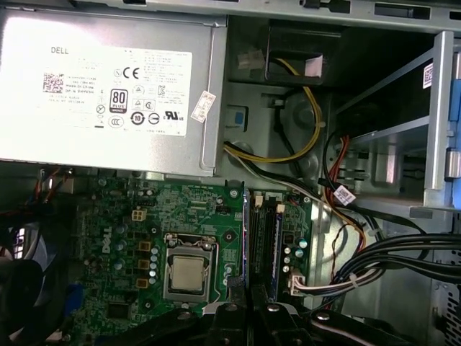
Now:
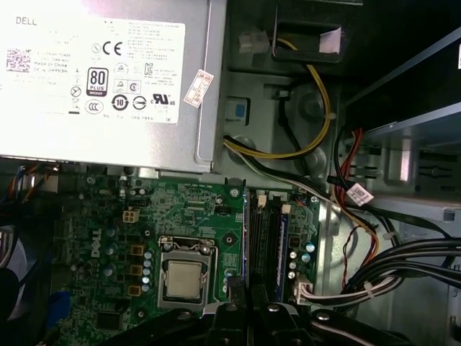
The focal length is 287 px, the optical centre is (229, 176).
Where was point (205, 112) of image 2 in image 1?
[209, 126]
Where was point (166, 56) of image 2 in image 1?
[176, 80]
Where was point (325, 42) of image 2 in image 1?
[310, 67]
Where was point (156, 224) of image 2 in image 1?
[162, 222]
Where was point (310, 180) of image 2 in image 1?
[303, 182]
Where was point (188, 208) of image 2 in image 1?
[191, 208]
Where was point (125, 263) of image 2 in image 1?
[133, 258]
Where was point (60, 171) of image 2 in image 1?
[74, 174]
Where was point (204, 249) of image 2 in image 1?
[206, 245]
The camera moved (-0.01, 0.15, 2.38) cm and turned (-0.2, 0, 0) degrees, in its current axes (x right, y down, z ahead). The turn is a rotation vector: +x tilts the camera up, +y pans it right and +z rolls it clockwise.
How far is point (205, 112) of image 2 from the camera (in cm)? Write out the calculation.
Same point in image 1: (209, 126)
Lens distortion: small
Corrected for the turn = (209, 126) rotated by (0.2, 0, 0) degrees = (209, 125)
Parallax in y = 125 − 112 = 13 px
Pixels from centre = 125 − 176 = -51 px
Depth = (focal length × move down − pixels from centre × move ahead) ÷ parallax = (287 × 0.15 − (-51) × 2.38) ÷ 13 = (43.05 − (-121.38)) ÷ 13 = 164.43 ÷ 13 = 12.6 cm
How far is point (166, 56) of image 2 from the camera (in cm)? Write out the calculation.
Same point in image 1: (176, 80)
Lens distortion: small
Corrected for the turn = (176, 80) rotated by (0.2, 0, 0) degrees = (176, 79)
Parallax in y = 79 − 56 = 23 px
Pixels from centre = 79 − 176 = -97 px
Depth = (focal length × move down − pixels from centre × move ahead) ÷ parallax = (287 × 0.15 − (-97) × 2.38) ÷ 23 = (43.05 − (-230.86)) ÷ 23 = 273.91 ÷ 23 = 11.9 cm
